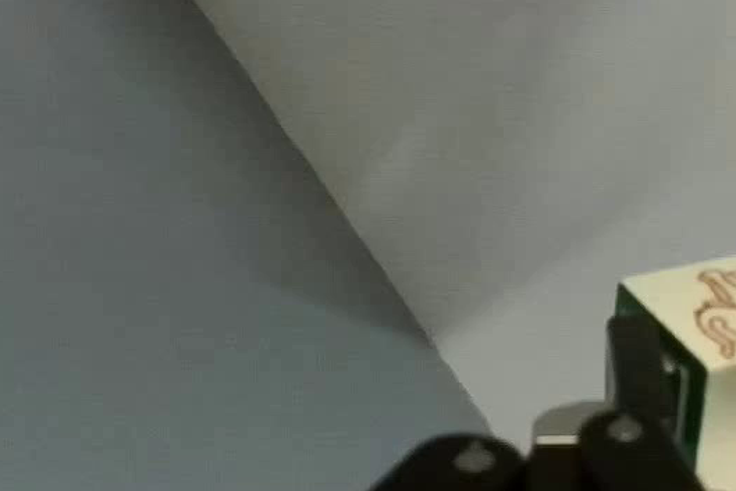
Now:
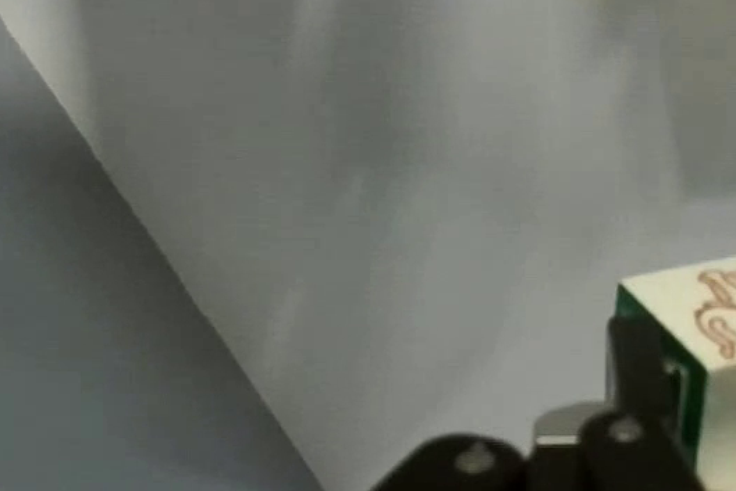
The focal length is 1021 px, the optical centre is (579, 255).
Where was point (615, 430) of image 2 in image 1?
on the gripper
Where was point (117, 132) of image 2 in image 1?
out of view
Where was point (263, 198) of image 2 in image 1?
[392, 37]
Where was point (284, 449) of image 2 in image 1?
[395, 283]
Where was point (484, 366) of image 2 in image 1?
[631, 213]
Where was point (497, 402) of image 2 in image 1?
[639, 247]
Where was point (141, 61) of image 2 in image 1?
out of view
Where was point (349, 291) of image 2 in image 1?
[483, 135]
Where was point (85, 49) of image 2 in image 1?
out of view
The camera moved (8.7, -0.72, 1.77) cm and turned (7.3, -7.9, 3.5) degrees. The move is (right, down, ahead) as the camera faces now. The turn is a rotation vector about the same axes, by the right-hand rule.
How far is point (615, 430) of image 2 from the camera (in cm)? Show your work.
Same point in image 1: it moves with the camera, so can't triangulate
Depth by eye: about 12.6 cm
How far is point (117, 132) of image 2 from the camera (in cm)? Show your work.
Same point in image 1: out of view, so can't triangulate
Depth by eye: about 38.0 cm
